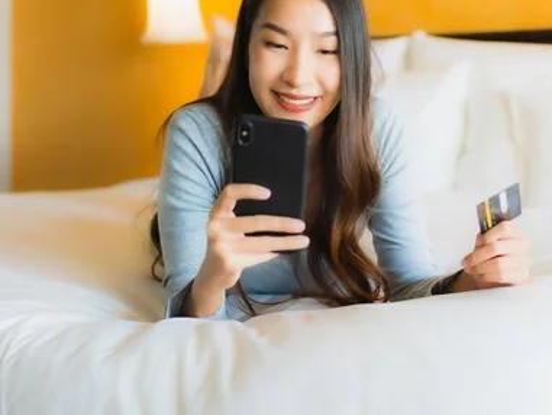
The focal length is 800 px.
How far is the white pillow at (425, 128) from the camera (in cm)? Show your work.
Endpoints: (424, 70), (424, 194)
Actual size ≈ 32.2 cm
Apparent size = 194 - 70 = 124 px
Distance from the camera = focal length · actual size / apparent size = 800 · 32.2 / 124 = 207.7 cm
